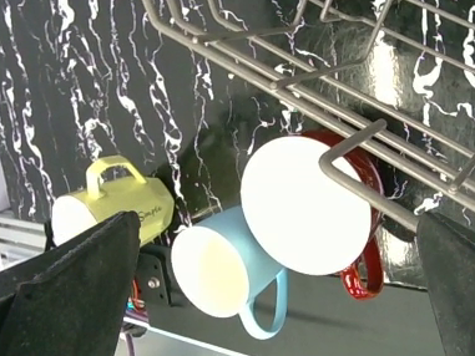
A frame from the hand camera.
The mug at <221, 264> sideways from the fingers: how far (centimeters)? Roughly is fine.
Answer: left 5
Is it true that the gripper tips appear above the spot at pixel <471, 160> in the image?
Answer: no
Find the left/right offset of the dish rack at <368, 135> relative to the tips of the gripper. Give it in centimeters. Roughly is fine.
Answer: right 4
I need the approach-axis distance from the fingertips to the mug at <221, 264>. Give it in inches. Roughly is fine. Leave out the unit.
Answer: 5
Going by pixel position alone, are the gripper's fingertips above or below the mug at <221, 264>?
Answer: above
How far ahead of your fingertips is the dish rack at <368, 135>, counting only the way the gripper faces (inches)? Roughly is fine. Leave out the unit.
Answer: 3
